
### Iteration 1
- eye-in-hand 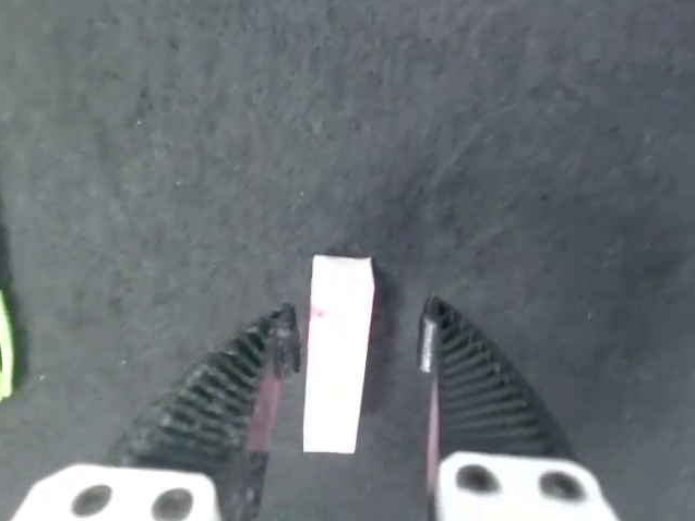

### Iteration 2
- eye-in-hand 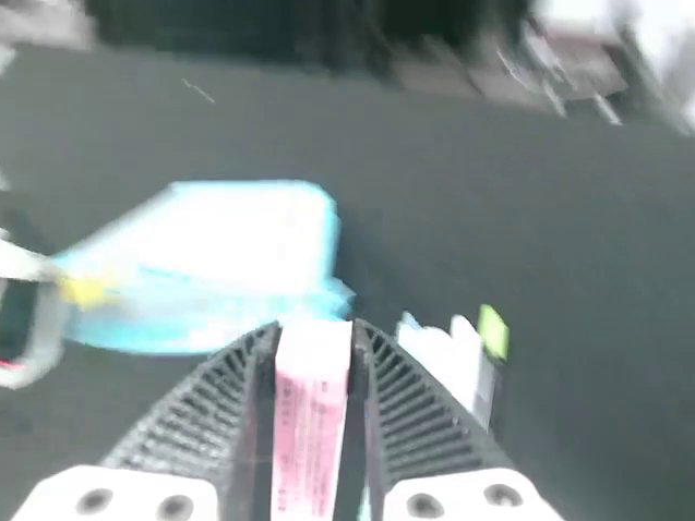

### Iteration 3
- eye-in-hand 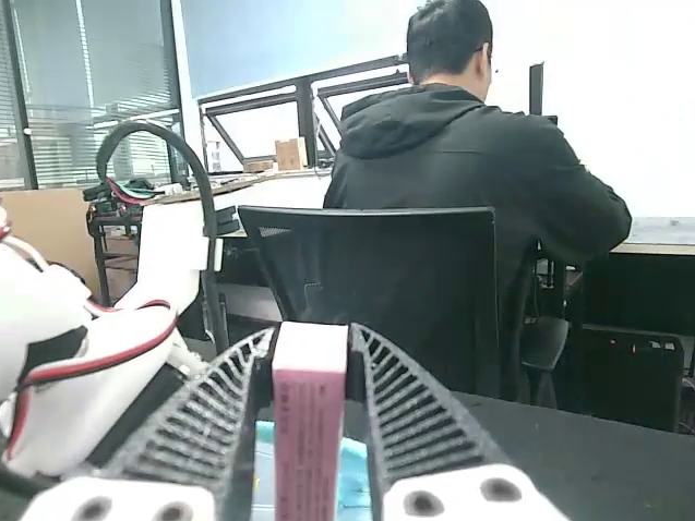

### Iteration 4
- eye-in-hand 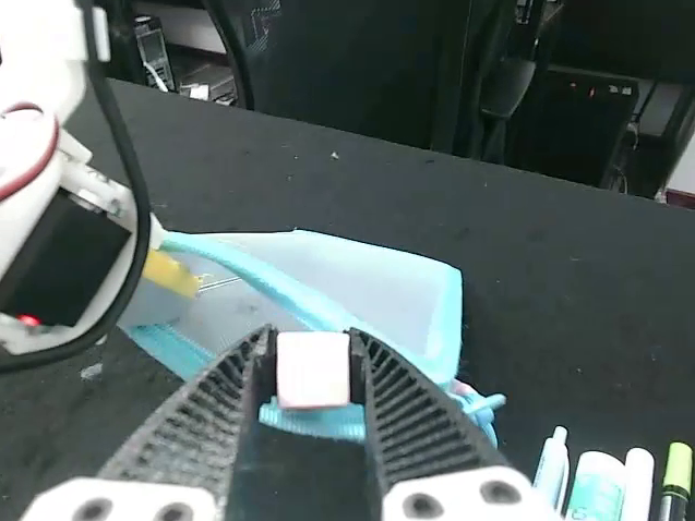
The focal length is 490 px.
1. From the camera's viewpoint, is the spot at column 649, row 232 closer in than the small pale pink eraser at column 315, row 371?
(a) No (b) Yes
(a)
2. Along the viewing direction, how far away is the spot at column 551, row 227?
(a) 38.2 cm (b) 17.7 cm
(a)
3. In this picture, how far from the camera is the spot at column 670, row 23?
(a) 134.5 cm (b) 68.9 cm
(a)
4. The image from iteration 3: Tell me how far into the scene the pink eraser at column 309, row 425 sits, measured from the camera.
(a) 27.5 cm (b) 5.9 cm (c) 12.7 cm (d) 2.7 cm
(c)
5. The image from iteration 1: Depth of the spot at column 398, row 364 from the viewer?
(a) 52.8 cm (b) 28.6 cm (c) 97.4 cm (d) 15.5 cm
(d)
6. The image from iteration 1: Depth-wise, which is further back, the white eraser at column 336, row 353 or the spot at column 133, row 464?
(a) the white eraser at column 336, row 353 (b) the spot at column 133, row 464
(a)
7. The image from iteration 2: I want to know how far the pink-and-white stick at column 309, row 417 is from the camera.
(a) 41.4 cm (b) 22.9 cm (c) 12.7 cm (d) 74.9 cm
(c)
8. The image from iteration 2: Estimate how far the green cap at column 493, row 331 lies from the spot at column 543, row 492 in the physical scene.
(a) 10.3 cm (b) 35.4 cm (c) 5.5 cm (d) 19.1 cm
(a)
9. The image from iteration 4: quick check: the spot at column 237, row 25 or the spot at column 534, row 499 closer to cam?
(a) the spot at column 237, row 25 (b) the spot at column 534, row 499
(b)
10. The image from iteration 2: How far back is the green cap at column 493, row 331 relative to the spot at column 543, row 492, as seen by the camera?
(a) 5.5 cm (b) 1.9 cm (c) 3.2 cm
(a)
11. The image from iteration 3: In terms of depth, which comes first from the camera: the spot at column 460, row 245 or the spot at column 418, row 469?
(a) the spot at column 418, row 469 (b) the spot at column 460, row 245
(a)
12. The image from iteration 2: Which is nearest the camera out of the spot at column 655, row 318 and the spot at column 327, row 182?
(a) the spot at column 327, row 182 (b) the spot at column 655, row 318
(b)
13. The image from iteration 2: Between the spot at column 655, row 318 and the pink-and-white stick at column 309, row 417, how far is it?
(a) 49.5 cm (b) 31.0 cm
(b)
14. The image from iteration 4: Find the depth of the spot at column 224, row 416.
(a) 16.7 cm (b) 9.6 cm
(b)
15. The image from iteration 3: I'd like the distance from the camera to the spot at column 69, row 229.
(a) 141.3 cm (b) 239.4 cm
(b)
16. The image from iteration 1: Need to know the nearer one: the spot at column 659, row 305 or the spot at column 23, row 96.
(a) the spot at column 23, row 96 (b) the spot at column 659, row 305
(a)
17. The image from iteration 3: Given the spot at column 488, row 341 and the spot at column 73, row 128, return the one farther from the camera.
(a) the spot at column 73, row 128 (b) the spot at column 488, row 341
(a)
